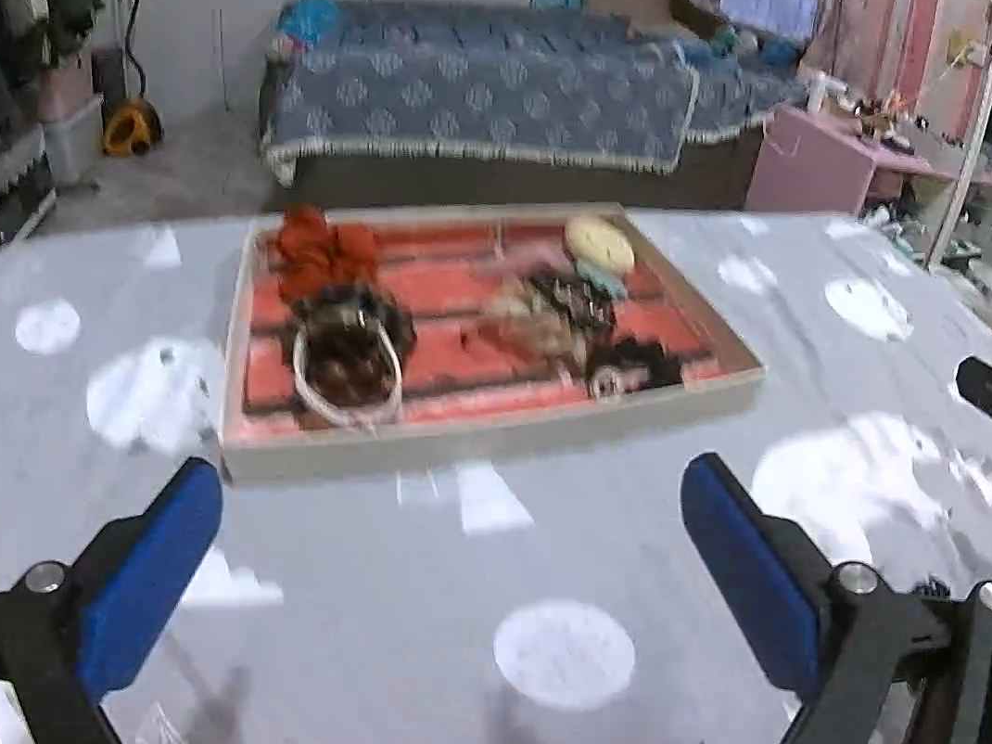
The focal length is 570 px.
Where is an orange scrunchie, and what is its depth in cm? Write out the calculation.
Location: (315, 254)
Edge pixels: (280, 260), (374, 235)
Size in pixels = sqrt((374 - 280)**2 + (260 - 235)**2) = 97 px
True size ~ 7.7 cm
Distance from the camera = focal length * true size / size in pixels = 570 * 7.7 / 97 = 45.2 cm
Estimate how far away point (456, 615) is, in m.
0.231
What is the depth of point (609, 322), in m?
0.393
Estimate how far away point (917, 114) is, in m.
1.777
